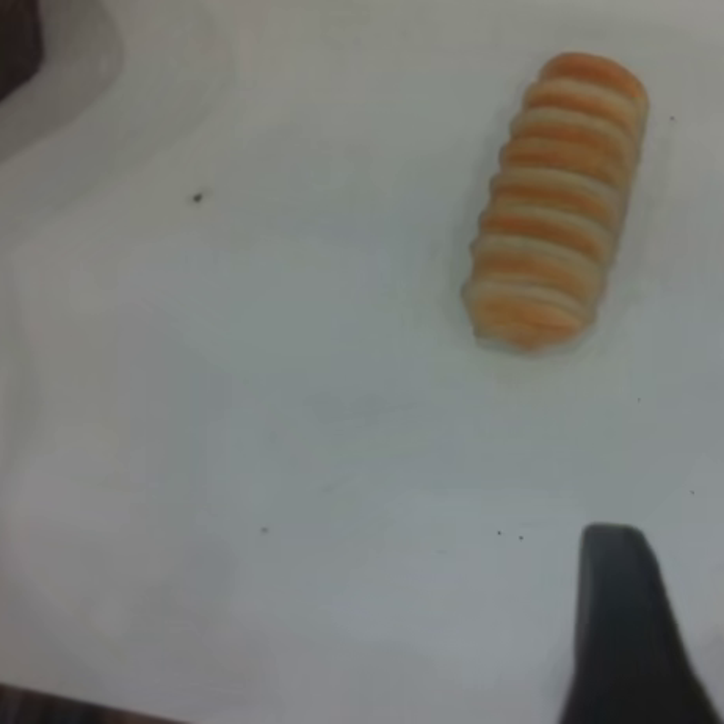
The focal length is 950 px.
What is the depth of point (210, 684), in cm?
42.0
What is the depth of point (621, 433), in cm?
43.5
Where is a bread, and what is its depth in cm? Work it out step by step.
Location: (557, 199)
Endpoints: (513, 349), (601, 56)
Apparent size = sqrt((601 - 513)^2 + (349 - 56)^2) = 306 px
Actual size: about 14.4 cm
Distance from the camera = focal length * actual size / apparent size = 950 * 14.4 / 306 = 44.7 cm
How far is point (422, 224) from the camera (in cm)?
47.5
